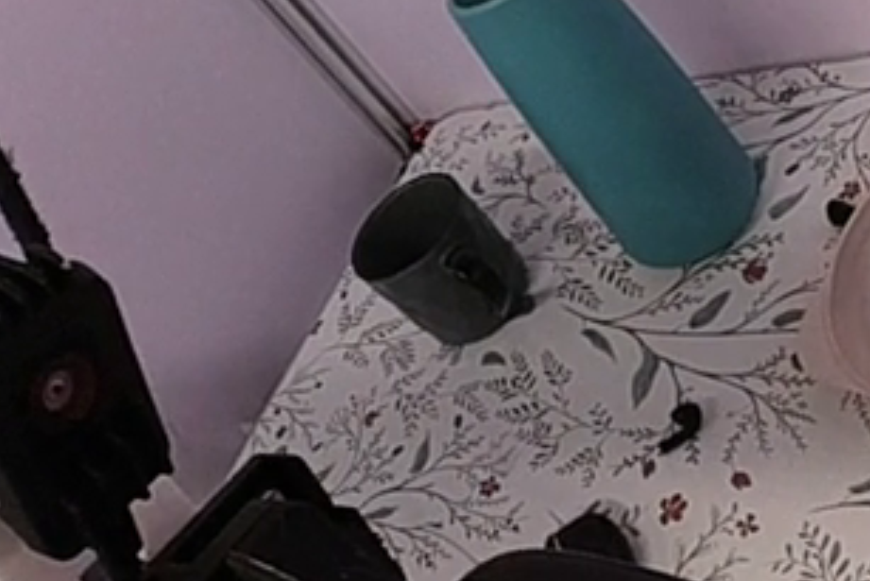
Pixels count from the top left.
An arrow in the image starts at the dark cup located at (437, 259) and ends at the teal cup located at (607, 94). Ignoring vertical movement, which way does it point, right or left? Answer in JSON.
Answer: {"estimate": "right"}
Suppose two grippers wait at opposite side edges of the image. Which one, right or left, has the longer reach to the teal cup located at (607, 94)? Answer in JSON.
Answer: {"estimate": "left"}
